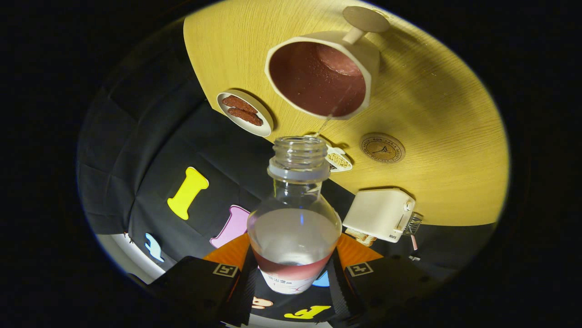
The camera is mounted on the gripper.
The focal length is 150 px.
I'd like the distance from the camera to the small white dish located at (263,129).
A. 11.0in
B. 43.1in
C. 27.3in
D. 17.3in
D
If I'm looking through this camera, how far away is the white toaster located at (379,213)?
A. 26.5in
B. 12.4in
B
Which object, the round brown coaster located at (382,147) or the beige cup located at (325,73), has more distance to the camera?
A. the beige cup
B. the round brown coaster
B
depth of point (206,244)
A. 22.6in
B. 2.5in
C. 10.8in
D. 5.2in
A
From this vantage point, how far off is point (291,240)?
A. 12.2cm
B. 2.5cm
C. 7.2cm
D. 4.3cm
C
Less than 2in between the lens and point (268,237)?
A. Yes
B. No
B
